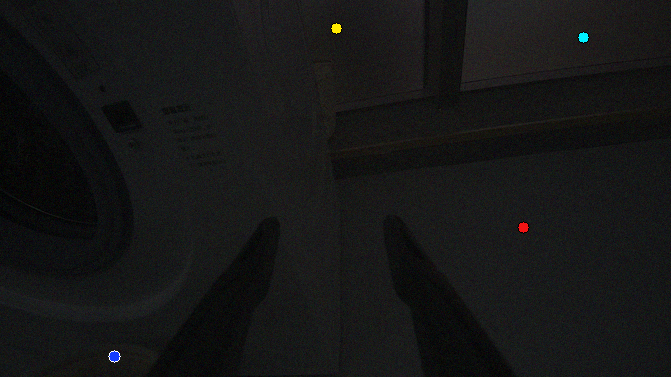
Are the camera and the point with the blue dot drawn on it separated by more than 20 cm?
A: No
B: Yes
B
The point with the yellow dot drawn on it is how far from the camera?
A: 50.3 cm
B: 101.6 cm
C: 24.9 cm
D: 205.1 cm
B
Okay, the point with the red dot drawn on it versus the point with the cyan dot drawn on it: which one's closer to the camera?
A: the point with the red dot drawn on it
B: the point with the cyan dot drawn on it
A
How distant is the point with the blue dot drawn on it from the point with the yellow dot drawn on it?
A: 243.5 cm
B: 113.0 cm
B
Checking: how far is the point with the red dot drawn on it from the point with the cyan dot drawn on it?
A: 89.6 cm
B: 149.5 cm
A
